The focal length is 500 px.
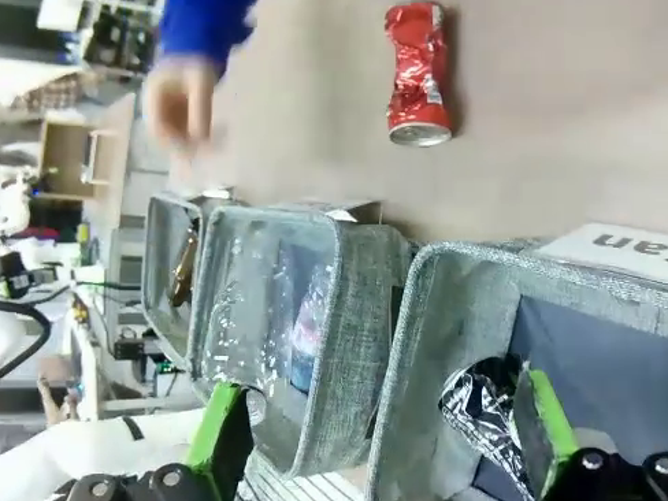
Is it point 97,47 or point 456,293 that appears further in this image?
point 97,47

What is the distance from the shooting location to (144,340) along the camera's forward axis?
2.262m

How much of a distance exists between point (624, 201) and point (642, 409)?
13.3 cm

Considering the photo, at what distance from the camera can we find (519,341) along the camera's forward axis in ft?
1.092

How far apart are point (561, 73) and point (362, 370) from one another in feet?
0.887

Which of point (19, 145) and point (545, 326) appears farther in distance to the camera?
point (19, 145)

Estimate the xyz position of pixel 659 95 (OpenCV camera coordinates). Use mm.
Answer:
(206, -101, 261)

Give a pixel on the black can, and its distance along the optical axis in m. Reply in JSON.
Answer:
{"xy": [485, 411], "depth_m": 0.294}

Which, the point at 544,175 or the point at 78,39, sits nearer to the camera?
the point at 544,175

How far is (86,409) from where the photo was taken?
2.166 m

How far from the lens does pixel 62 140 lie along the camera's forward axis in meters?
2.211

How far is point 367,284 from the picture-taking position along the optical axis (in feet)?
1.237

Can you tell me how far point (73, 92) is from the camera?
13.430 ft

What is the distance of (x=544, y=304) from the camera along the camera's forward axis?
318mm

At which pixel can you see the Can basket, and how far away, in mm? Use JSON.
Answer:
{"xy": [411, 371], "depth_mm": 333}

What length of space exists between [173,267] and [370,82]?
56.3 centimetres

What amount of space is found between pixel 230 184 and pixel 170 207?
18.7 cm

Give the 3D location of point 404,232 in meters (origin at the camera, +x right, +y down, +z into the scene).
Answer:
(0.064, -0.017, 0.448)

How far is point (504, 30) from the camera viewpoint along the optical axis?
36.1 cm
